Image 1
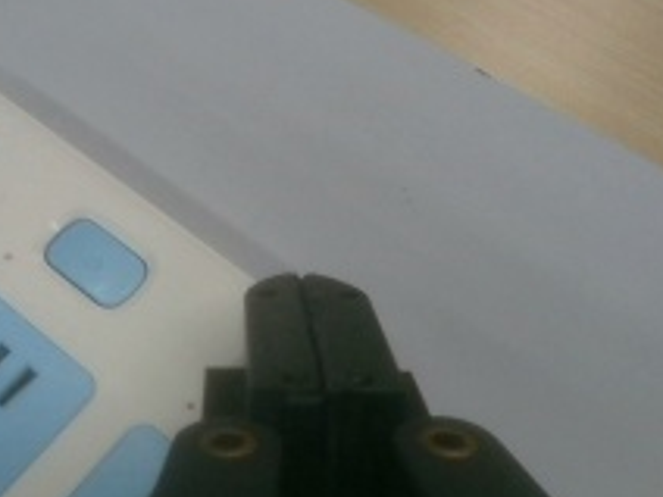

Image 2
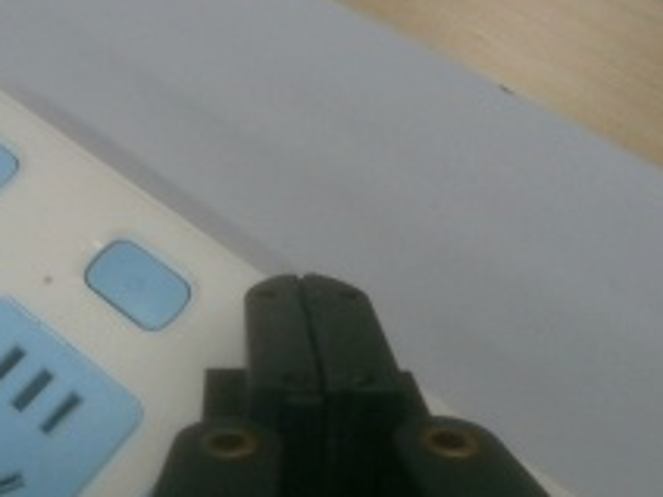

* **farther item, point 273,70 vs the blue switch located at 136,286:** point 273,70
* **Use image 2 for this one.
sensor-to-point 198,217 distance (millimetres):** 160
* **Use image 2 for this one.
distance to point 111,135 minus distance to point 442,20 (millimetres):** -71
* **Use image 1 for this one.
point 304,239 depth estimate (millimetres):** 161
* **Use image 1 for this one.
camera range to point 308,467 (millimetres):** 78
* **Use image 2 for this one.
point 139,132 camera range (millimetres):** 168
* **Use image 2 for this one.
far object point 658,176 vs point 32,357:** point 658,176
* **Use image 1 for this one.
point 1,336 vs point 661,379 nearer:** point 1,336
